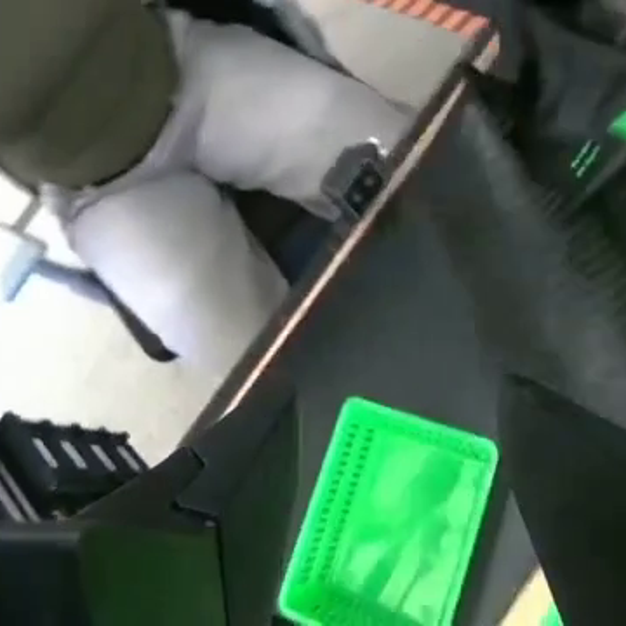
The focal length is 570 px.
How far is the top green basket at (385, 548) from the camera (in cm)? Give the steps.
True size ~ 12.3 cm
Edge pixels: (310, 504), (470, 555)
Size in the image = sqrt((470 - 310)**2 + (555 - 504)**2) = 168 px
Depth = focal length * true size / size in the image = 570 * 12.3 / 168 = 41.7 cm
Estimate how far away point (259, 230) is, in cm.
94.3
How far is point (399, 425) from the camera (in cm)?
43.6
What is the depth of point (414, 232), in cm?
50.8
